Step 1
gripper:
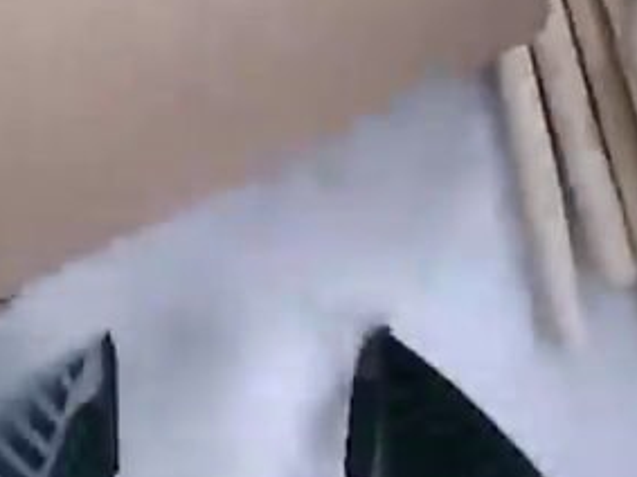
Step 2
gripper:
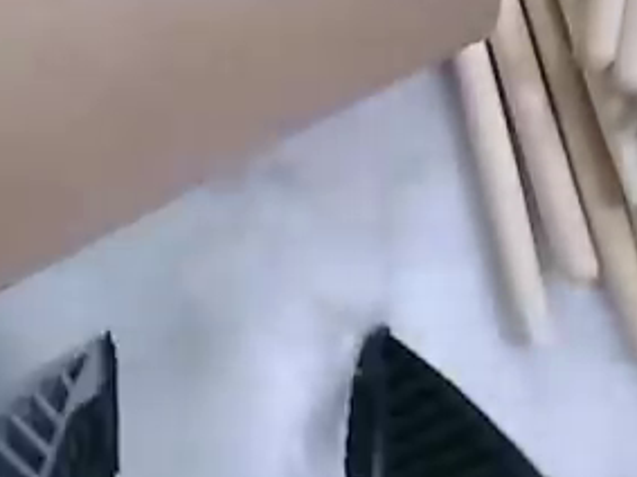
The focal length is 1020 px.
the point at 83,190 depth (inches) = 4.5
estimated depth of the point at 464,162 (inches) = 5.9
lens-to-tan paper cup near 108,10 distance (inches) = 4.0
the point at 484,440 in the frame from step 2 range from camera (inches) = 4.5
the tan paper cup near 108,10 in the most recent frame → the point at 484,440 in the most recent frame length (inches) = 2.4
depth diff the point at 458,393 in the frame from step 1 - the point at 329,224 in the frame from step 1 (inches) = -1.1
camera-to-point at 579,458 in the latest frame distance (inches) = 5.8
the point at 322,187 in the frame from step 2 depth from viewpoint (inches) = 6.0
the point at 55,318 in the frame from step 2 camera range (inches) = 6.0
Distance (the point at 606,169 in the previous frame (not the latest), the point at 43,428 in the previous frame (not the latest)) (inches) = 3.2
